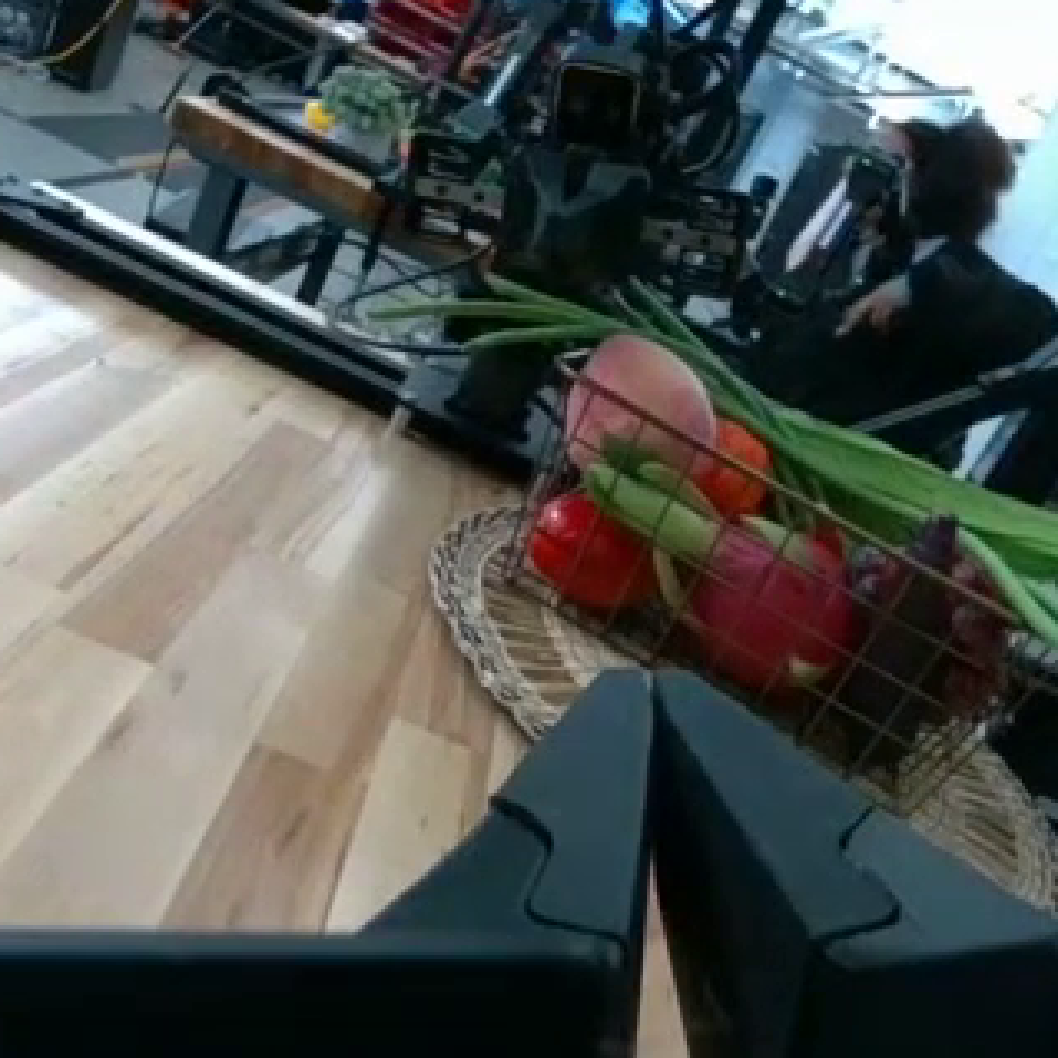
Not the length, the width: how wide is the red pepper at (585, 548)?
About 4.9 centimeters
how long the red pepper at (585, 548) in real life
About 7.3 centimeters
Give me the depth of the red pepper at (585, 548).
About 57.9 centimeters
